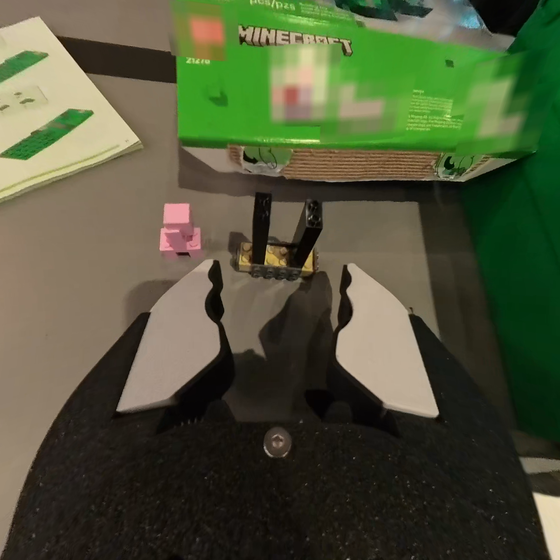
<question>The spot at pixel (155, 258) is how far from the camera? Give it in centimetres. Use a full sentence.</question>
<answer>Seen from the camera, the spot at pixel (155, 258) lies at a depth of 15.4 centimetres.</answer>
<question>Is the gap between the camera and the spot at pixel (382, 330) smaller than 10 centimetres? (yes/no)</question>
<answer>Yes</answer>
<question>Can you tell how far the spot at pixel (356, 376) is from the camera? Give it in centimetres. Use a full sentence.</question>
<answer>In camera coordinates, the spot at pixel (356, 376) has a depth of 6.7 centimetres.</answer>
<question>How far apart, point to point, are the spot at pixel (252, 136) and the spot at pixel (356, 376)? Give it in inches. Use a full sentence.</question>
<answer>The 3D distance between the spot at pixel (252, 136) and the spot at pixel (356, 376) comes to 5.0 inches.</answer>
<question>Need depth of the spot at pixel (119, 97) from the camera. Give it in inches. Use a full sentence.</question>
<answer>Relative to the camera, the spot at pixel (119, 97) sits at a depth of 7.9 inches.</answer>
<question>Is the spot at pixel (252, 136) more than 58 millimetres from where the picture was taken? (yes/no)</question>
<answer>Yes</answer>
